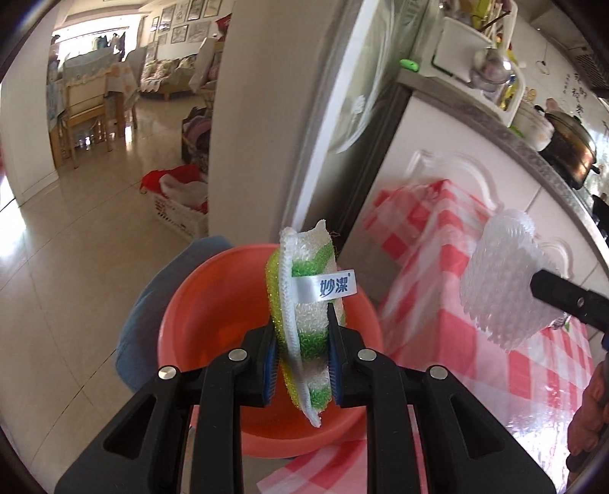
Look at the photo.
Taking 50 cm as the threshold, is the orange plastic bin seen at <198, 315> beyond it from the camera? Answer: No.
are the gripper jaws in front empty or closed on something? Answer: They're closed on a sponge.
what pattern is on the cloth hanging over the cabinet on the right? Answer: It has a red and white checked pattern.
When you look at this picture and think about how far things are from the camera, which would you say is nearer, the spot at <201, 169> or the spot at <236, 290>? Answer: The spot at <236, 290>.
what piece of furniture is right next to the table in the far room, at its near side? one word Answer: Chair.
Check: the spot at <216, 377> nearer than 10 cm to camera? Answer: Yes.
